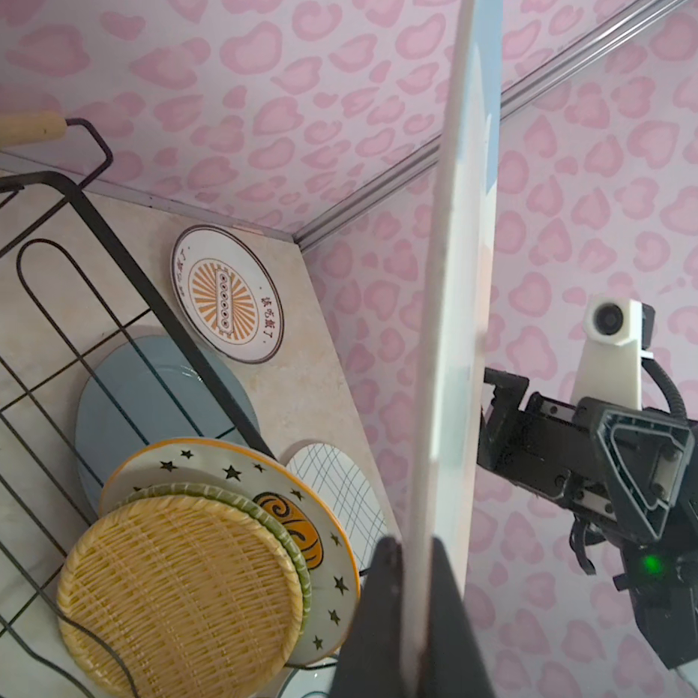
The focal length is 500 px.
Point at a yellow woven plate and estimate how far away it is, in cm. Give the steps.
Position in the image: (178, 576)
Edge pixels: (109, 512), (267, 680)
Size in the image = √((267 - 109)² + (680 - 512)²) = 231 px
Actual size ≈ 17.6 cm
Depth = focal length × actual size / size in the image = 500 × 17.6 / 231 = 38.1 cm
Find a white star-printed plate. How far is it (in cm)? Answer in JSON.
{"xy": [208, 461], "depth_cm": 38.2}
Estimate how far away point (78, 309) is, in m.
0.51
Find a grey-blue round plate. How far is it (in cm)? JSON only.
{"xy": [107, 439], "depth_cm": 47.4}
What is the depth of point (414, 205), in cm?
94.4
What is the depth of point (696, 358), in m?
0.75
